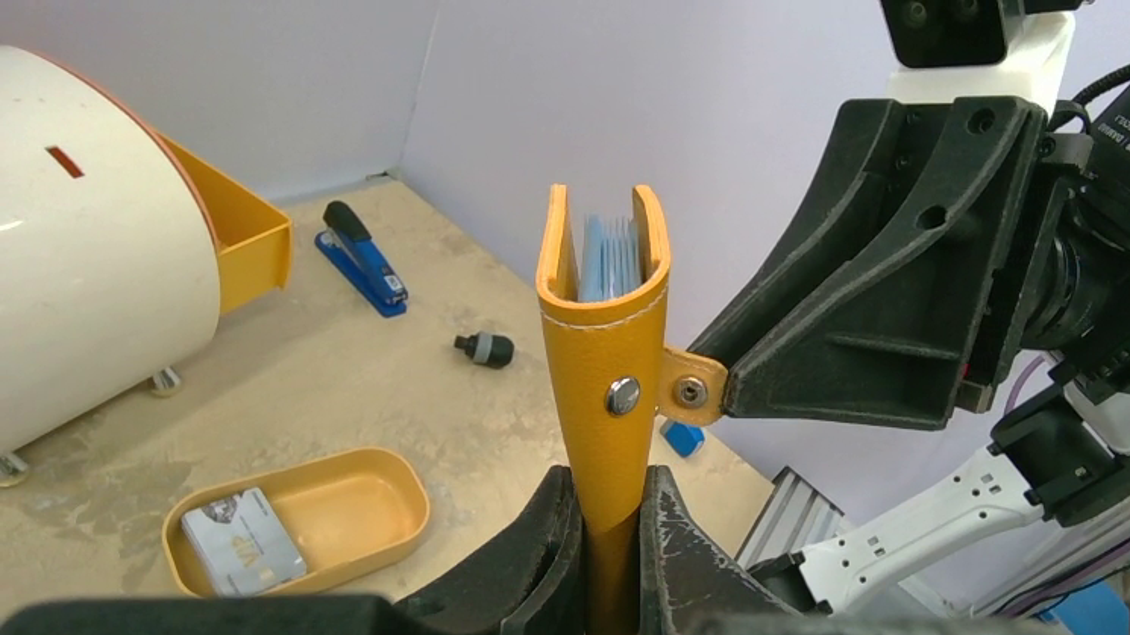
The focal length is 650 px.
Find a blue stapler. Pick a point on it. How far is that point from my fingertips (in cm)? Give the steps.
Where the fingertips would meet: pixel (618, 480), depth ≈ 14.8 cm
Blue stapler: pixel (346, 243), depth ≈ 75.9 cm
Forward = object depth − fingertip depth = 75.9 − 14.8 = 61.1 cm
Right of the fingertips ≈ -35.1 cm
Down from the fingertips ≈ -17.3 cm
Straight-line distance = √(forward² + right² + down²) = √(61.1² + (-35.1)² + (-17.3)²) = 72.6 cm
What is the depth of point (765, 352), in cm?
17.6
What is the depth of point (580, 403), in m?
0.101
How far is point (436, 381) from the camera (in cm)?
73.2
